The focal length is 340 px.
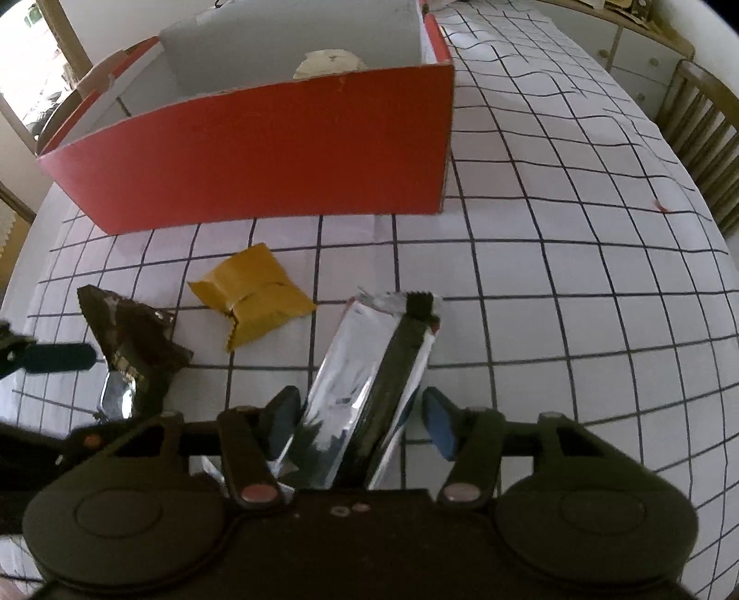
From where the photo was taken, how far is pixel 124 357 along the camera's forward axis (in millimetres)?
155

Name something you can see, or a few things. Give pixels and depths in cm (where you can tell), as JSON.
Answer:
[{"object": "long silver bar", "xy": [366, 386], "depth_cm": 13.4}, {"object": "red box", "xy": [259, 153], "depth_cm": 16.0}, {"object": "cabinet", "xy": [642, 56]}, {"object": "yellow packet", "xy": [252, 296], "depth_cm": 17.7}, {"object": "crumpled dark wrapper", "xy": [132, 342], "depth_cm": 16.2}]

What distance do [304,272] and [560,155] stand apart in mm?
223

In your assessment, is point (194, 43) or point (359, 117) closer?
point (359, 117)

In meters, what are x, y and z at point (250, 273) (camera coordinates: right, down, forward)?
(-0.063, -0.022, 0.183)

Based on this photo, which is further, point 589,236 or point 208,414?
point 589,236

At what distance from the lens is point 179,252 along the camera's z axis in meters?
0.219

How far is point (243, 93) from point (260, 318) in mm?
113

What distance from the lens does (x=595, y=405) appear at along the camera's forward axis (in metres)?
0.153

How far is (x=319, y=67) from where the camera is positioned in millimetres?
209

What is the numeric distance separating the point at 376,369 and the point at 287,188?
121 millimetres

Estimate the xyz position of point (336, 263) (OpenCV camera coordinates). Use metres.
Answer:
(-0.016, -0.030, 0.202)

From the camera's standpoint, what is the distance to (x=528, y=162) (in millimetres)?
225

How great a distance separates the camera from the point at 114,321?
6.58 inches

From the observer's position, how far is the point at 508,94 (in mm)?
266

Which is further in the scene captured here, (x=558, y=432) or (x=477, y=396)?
(x=477, y=396)

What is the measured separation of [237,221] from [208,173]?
52mm

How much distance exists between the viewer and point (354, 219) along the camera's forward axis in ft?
0.701
